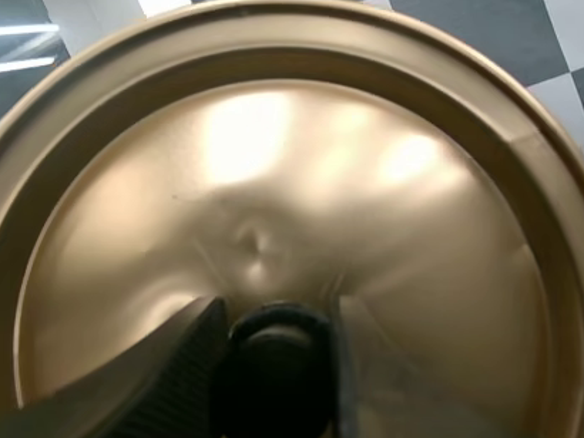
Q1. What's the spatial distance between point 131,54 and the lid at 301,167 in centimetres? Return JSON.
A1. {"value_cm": 5.4}

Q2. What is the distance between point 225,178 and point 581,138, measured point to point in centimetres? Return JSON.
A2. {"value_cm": 54.1}

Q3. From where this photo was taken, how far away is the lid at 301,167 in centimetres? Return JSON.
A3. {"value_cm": 14.8}

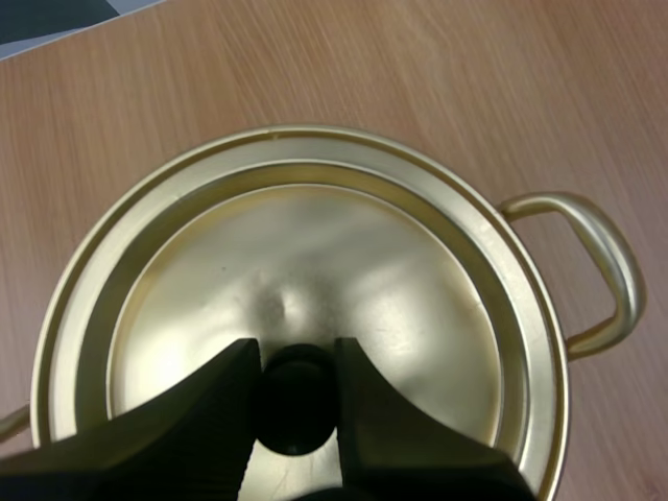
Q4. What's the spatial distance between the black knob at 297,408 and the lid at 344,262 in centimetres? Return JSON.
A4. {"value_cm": 5.6}

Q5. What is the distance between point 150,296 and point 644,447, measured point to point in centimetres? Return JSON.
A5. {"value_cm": 22.9}

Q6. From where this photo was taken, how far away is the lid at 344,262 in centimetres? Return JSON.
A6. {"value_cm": 15.0}

